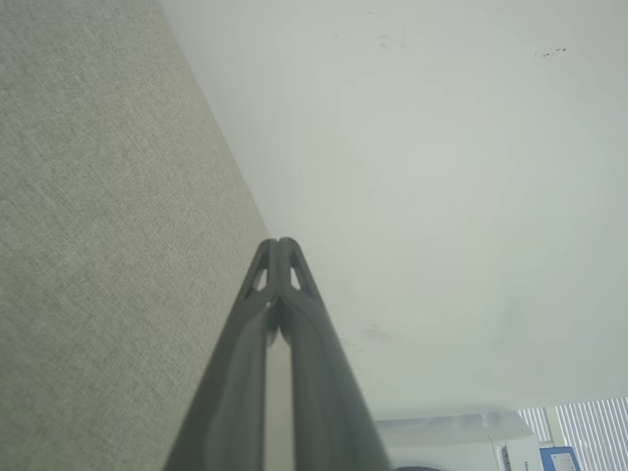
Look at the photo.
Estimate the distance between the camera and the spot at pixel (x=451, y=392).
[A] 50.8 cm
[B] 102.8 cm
B
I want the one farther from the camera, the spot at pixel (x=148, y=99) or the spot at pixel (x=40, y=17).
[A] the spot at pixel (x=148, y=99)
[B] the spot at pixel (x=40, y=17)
A
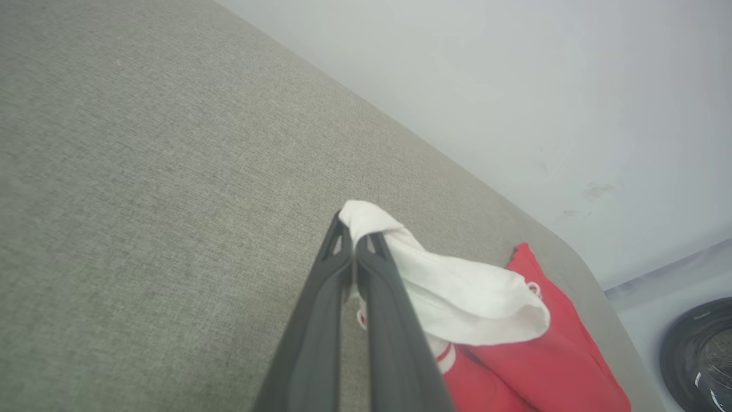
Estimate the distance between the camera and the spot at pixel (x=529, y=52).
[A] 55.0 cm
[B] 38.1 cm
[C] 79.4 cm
A
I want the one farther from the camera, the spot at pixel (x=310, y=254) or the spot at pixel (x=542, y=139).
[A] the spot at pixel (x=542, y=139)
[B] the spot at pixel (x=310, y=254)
A
